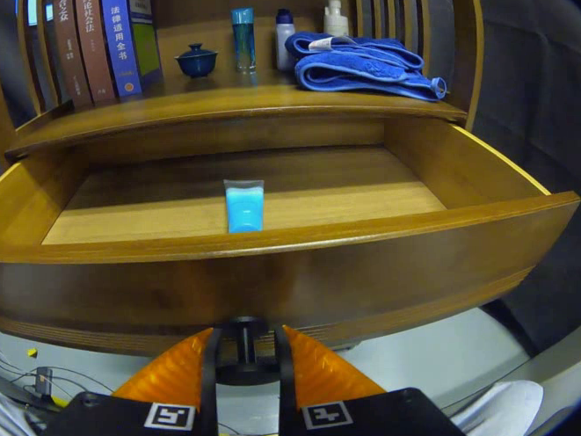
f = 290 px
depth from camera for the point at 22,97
It's 0.491 m away.

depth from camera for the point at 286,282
It's 0.122 m away.

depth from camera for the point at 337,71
It's 0.277 m away.

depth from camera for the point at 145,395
It's 0.067 m away.

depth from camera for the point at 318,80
It's 0.286 m away.

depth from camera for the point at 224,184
It's 0.312 m away.

